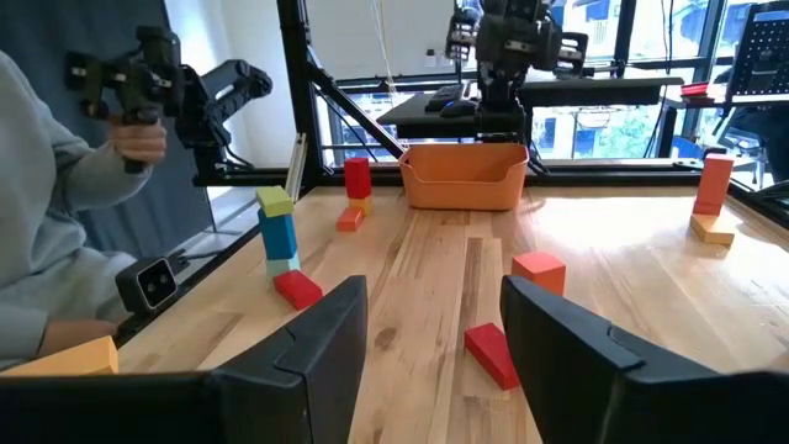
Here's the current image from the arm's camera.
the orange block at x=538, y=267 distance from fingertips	221 mm
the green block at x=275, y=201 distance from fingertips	345 mm
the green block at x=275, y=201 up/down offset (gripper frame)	down 71 mm
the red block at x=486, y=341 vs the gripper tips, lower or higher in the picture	lower
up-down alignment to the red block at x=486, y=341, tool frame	down 156 mm
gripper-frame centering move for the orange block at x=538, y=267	right 93 mm and down 85 mm
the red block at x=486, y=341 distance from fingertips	250 mm
